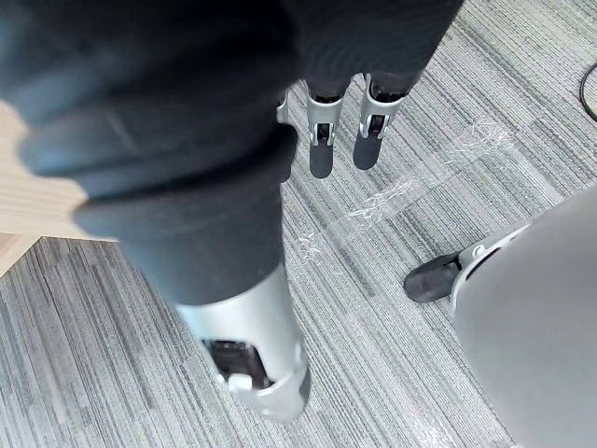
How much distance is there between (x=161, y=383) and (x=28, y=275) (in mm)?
674

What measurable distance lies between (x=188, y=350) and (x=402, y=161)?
2.133 ft

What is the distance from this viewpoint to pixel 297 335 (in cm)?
6.6

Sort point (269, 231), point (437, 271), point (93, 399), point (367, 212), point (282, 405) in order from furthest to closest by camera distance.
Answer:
point (93, 399)
point (367, 212)
point (437, 271)
point (282, 405)
point (269, 231)

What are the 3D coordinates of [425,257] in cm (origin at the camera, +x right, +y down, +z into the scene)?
(26.1, 4.1, 54.0)

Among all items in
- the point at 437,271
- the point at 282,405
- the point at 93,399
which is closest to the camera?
the point at 282,405

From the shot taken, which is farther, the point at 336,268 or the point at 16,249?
the point at 16,249

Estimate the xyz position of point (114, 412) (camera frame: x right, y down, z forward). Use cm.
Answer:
(-47.2, 47.7, 76.7)

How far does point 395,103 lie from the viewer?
129mm

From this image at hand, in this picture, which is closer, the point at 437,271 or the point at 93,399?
the point at 437,271

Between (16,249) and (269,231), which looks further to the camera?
(16,249)

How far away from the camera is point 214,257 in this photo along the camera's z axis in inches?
1.96

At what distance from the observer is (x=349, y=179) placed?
59.9 cm

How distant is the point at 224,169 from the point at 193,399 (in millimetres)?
778

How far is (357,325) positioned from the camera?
567 mm

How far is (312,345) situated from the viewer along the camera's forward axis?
594 mm

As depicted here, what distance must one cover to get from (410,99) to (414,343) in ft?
1.584

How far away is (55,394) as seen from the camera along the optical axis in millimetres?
872

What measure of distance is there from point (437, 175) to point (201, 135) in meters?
0.597

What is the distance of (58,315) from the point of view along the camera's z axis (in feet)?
2.928

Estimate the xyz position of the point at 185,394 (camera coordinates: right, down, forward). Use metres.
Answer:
(-0.251, 0.383, 0.687)

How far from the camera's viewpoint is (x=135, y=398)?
742mm

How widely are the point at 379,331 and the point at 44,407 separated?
1.071 meters
